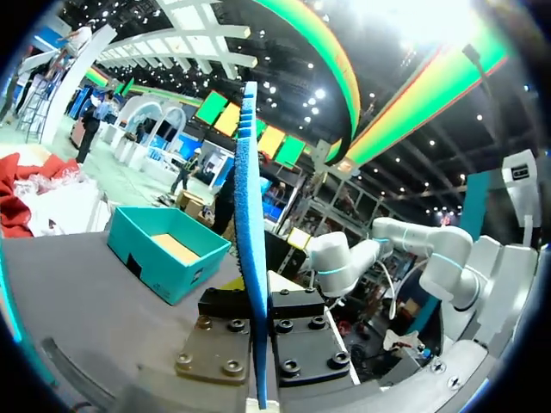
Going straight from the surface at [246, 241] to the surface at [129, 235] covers 495 mm.
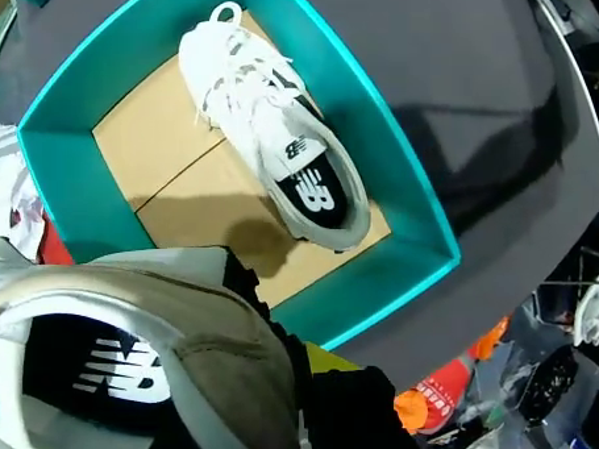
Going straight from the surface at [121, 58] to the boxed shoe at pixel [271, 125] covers 203 mm.
